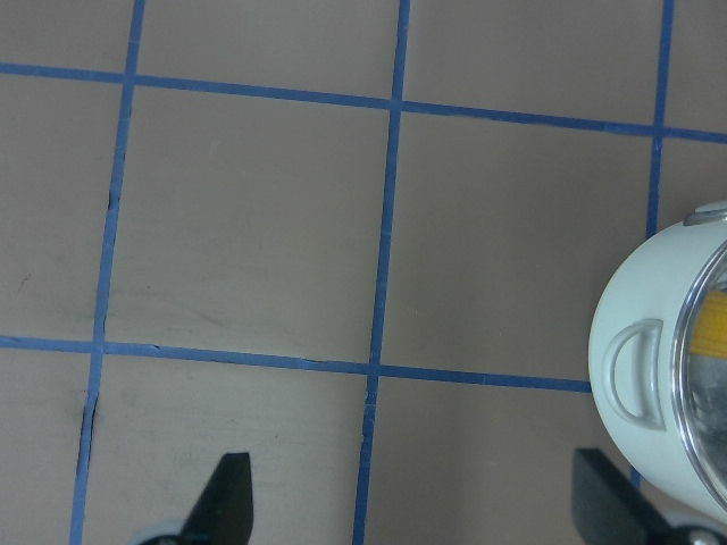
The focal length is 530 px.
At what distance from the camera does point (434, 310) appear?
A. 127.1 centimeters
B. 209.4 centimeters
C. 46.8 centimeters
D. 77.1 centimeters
C. 46.8 centimeters
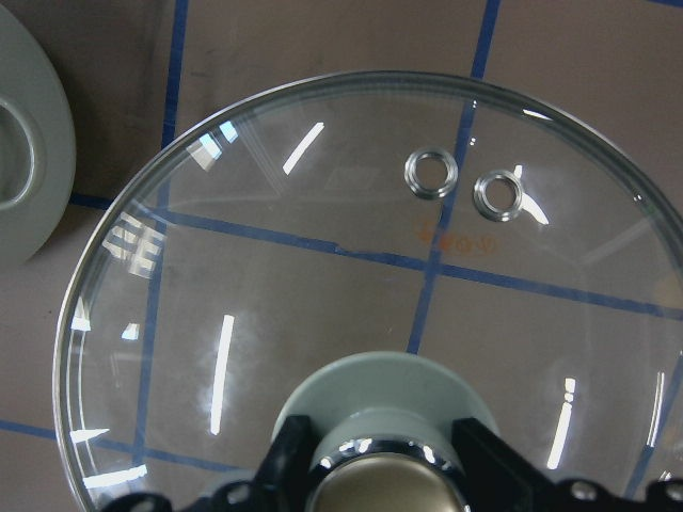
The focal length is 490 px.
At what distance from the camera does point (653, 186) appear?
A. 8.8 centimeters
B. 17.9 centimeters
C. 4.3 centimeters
B. 17.9 centimeters
